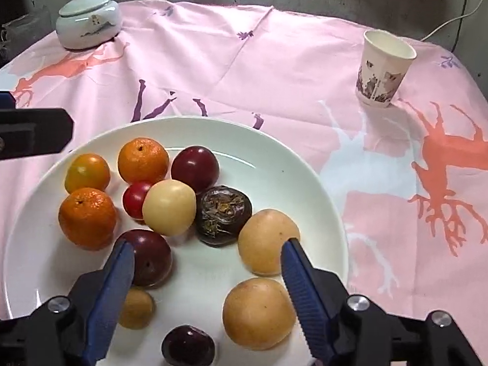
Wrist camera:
**To stop the paper cup from being pushed sideways into the dark plum, which side of the paper cup should a stopper go on, right or left, as the camera sees it?
A: left B: right**
A: left

**If this shot were printed on clear film and looked at from the back, would the lidded ceramic jar appear on the right or left of the paper cup?
A: left B: right**
B: right

**Suppose a hand passes sideways just in front of the lens, blocking the dark plum earlier than the lidded ceramic jar. From which side, right or left, did it enter?
A: left B: right**
B: right

**In a camera coordinate system whose z axis points into the scene, would the dark plum sit at a higher z than the lidded ceramic jar?
A: no B: yes**
A: no

**Should a person facing the camera turn right to look at the pale yellow fruit @ <169, 206>?
A: yes B: no**
A: yes

**Suppose the robot's fingers can barely span the paper cup. Would they span the dark plum?
A: yes B: no**
A: yes

